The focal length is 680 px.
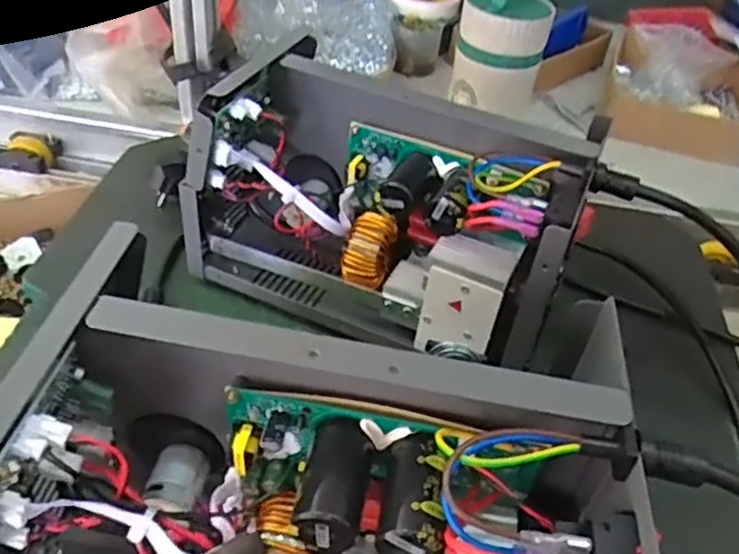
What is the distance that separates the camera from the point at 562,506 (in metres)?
0.339

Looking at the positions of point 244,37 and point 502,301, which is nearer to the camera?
point 502,301

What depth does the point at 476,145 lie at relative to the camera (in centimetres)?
51.4

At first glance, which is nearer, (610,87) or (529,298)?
(529,298)

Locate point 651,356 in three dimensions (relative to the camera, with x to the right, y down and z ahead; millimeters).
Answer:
(240, 67, 578)

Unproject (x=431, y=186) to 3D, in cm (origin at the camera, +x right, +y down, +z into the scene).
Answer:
(4.6, -6.6, 49.8)

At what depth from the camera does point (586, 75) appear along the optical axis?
39.50 inches

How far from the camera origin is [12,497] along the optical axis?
0.270m

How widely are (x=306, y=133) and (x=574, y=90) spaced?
0.559m

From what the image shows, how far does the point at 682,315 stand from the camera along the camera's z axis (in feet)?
1.880

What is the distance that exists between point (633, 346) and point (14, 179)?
26.45 inches

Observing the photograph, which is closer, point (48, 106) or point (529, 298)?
point (529, 298)

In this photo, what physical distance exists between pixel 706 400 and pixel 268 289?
1.171ft

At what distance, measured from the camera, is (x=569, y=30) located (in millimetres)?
962

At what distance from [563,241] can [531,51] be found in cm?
39.0

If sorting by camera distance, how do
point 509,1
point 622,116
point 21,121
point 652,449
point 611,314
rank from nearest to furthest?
point 652,449 < point 611,314 < point 509,1 < point 21,121 < point 622,116

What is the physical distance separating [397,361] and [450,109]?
0.240 m

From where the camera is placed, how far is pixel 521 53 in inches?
28.18

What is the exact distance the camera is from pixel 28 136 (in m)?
0.774

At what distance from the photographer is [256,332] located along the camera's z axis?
0.969 ft

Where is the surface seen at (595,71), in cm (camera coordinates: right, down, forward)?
(33.2, -30.2, 99.8)

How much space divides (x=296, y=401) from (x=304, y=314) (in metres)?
0.229

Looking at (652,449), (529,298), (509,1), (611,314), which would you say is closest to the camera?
(652,449)
